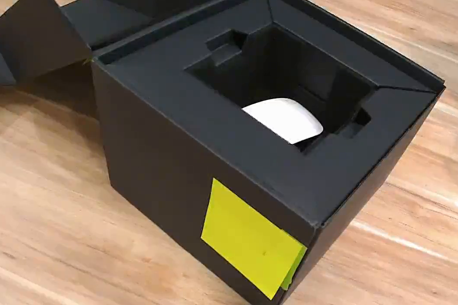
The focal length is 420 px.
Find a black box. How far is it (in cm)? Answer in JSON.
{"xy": [175, 84], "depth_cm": 31.8}
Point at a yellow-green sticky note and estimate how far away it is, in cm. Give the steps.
Position in the image: (263, 251)
Edge pixels: (206, 211), (292, 276)
Apparent size = √((292 − 206)² + (276 − 211)²) = 108 px
Real size ≈ 8.3 cm
Depth = focal length × real size / apparent size = 420 × 8.3 / 108 = 32.3 cm
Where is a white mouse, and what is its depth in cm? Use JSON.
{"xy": [279, 114], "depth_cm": 39.7}
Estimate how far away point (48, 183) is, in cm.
41.1
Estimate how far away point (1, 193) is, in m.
0.39
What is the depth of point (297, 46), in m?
0.40
